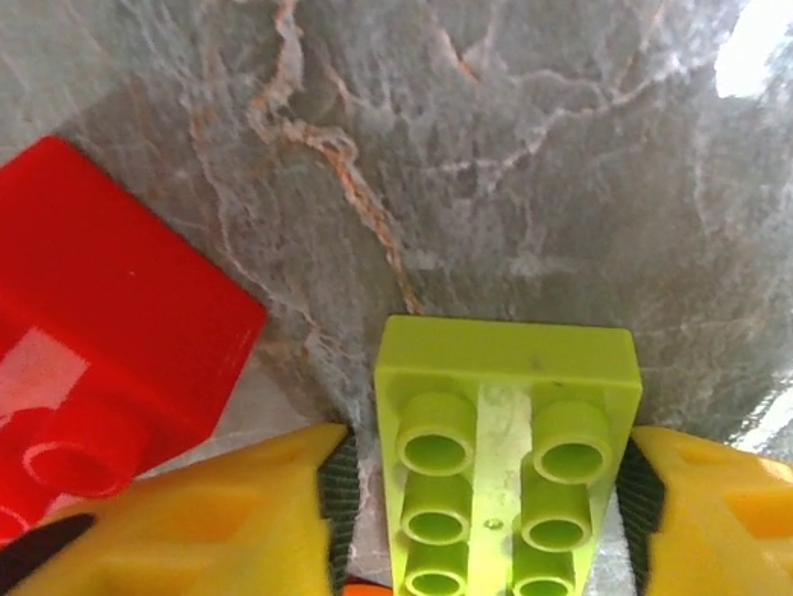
If the red block at column 102, row 323 stays put and the light green brick at column 505, row 383 is nudged so they touch, which way is the light green brick at column 505, row 383 nudged, left or right, as the camera sees it? Answer: Left.
Someone faces the lens and wants the light green brick at column 505, row 383. Starting from the red block at column 102, row 323, which way should they reach, their right or left? Answer: Left.
